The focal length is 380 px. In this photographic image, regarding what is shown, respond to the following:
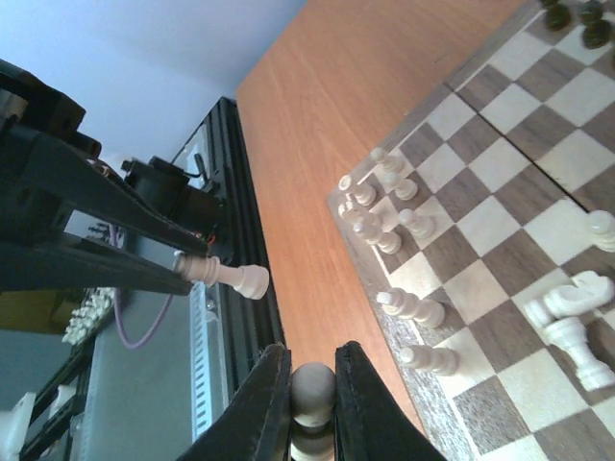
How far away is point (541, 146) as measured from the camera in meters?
0.227

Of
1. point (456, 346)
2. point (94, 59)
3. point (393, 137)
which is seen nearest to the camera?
point (456, 346)

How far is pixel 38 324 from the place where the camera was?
2917 millimetres

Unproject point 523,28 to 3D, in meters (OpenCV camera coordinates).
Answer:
(0.154, -0.144, 0.267)

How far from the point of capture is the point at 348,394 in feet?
0.214

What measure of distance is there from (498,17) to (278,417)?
37.0cm

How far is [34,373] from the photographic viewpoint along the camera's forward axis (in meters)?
2.615

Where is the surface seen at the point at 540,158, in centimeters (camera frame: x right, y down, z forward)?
(14.1, -4.3, 22.5)

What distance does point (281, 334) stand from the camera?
0.386 metres

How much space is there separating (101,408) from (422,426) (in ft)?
1.987

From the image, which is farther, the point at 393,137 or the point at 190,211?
the point at 190,211

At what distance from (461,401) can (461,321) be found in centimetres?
4.5

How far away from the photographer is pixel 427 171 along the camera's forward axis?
0.284 meters

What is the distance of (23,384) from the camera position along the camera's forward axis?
250.8 cm

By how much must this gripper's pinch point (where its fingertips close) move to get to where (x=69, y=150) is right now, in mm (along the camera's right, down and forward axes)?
(-92, -64, 47)

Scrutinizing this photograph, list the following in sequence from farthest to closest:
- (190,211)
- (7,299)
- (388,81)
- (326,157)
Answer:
(7,299) → (190,211) → (326,157) → (388,81)

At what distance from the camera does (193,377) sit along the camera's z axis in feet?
1.514

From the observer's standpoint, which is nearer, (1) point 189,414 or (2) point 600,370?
(2) point 600,370

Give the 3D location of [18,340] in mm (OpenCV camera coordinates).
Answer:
(-2156, 826, 2776)

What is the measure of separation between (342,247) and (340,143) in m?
0.124

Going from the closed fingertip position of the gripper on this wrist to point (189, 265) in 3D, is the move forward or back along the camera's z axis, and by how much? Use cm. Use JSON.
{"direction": "forward", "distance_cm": 8.4}

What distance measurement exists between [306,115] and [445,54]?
0.619 ft

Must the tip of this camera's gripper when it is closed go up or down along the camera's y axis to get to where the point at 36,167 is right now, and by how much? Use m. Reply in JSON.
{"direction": "up", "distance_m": 0.057}

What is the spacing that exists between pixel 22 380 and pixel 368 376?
10.784 feet

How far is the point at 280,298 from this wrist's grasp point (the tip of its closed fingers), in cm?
30.4

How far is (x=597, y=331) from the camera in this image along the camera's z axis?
7.03 inches

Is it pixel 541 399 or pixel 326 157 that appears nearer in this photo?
pixel 541 399
